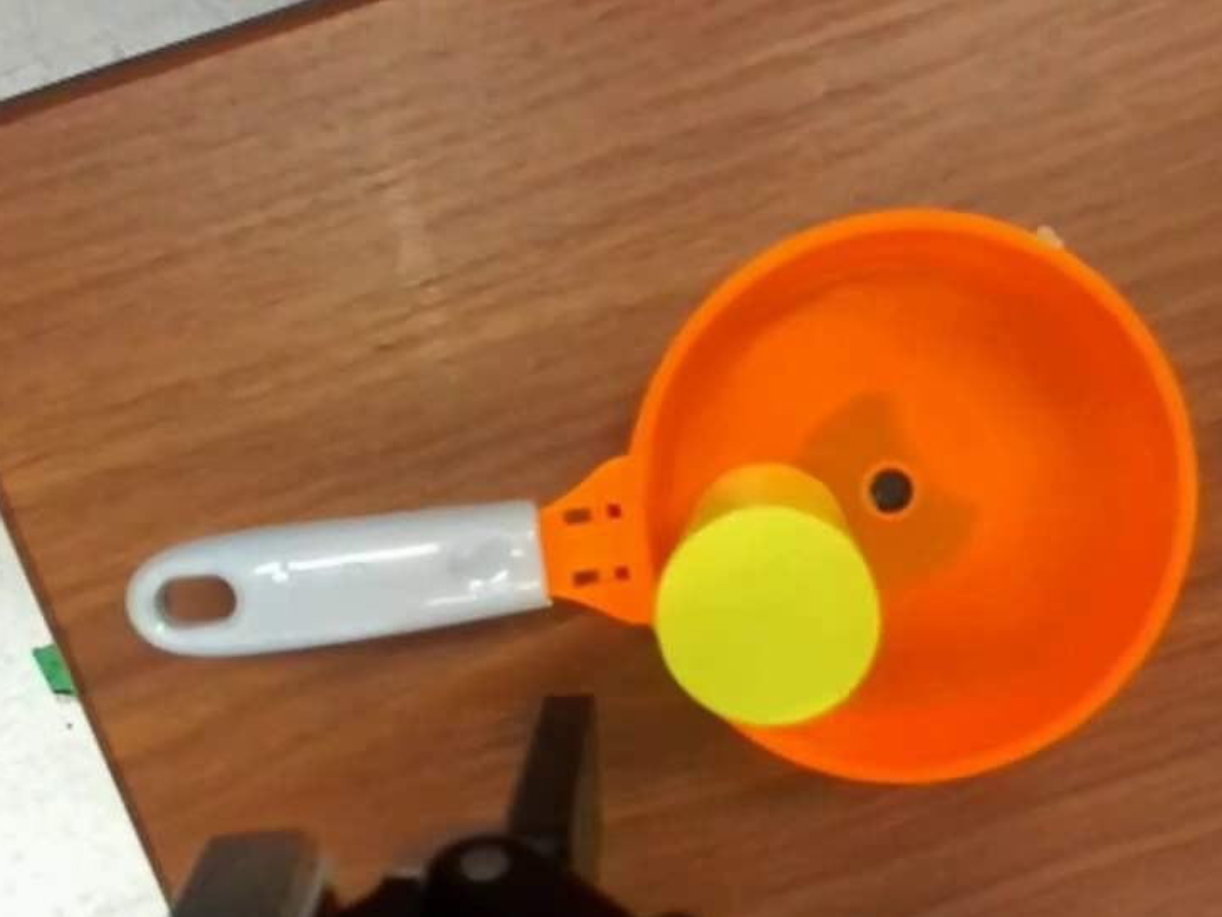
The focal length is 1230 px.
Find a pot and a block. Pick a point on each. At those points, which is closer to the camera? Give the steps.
Pot: pixel (1033, 501), depth ~ 21.4 cm
Block: pixel (771, 618), depth ~ 15.7 cm
Compare the depths: 15.7 < 21.4
Closer to the camera: block
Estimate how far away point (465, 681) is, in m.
0.223
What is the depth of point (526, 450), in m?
0.216
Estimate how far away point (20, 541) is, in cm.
21.5
